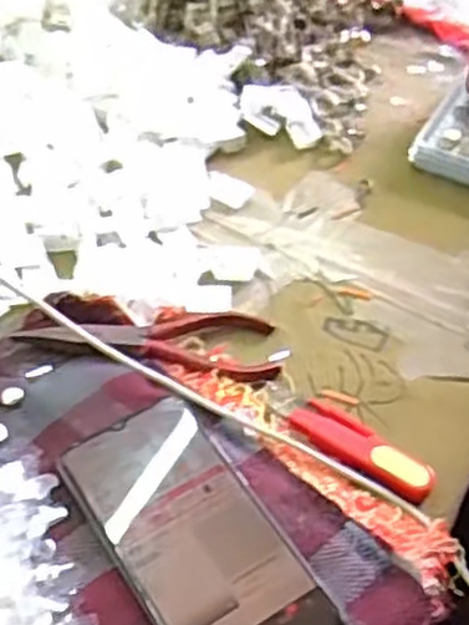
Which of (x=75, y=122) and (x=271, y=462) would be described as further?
(x=75, y=122)

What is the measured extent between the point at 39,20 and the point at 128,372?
1.282 ft

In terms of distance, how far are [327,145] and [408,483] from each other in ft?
1.01

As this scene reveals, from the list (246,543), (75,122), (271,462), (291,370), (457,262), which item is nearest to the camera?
(246,543)

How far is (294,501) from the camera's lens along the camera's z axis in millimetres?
424

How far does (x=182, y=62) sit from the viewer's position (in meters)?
0.66

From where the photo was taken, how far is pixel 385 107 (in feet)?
2.25

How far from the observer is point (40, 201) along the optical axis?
58.6 centimetres

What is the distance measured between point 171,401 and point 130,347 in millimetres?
48

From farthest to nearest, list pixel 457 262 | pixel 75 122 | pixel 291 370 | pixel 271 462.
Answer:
pixel 75 122, pixel 457 262, pixel 291 370, pixel 271 462

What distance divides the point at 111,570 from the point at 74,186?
30.1 cm

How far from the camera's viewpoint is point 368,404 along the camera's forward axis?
48.5 centimetres

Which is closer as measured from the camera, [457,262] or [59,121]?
[457,262]

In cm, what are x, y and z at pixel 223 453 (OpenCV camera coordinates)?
(-0.6, 7.4, 43.6)

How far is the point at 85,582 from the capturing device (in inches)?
15.36

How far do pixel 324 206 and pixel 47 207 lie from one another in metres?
0.19

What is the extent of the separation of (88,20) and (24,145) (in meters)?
0.15

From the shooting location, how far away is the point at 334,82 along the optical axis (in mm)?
709

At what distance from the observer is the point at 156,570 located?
1.276 ft

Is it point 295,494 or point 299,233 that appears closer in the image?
point 295,494

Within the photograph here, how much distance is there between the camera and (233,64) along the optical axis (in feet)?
2.19

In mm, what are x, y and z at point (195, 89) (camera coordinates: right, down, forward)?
(-29, -166, 648)

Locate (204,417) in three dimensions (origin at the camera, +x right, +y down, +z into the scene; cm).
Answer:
(-1.6, 5.7, 45.4)
